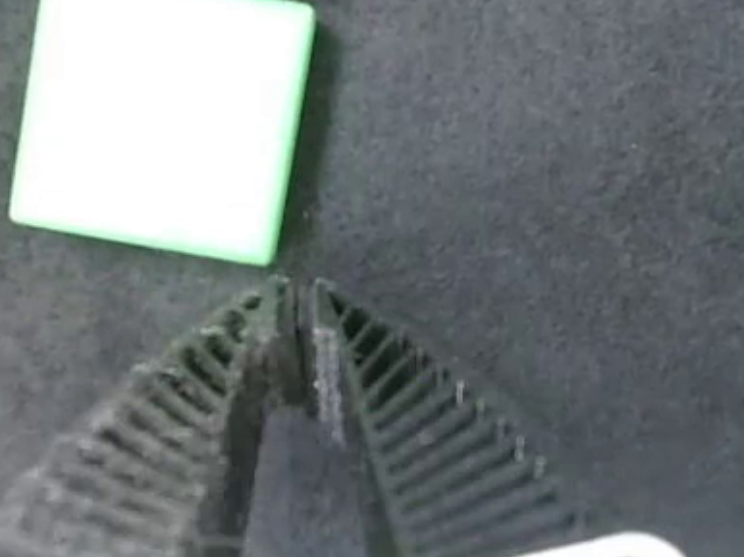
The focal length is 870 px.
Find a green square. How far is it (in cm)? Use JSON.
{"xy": [166, 85], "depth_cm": 11.8}
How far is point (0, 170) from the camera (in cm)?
12.9
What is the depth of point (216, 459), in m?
0.093
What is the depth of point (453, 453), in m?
0.094
